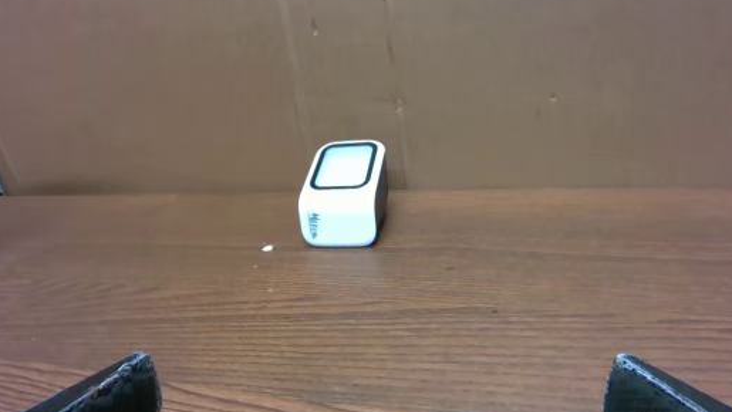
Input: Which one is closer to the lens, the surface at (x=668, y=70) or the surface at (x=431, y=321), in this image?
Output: the surface at (x=431, y=321)
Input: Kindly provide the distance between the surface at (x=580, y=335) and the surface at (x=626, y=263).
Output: 12.0 cm
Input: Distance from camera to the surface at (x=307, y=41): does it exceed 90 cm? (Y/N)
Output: N
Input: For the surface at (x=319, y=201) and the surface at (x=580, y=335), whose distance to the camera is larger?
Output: the surface at (x=319, y=201)
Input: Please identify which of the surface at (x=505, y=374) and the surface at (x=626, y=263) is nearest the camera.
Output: the surface at (x=505, y=374)
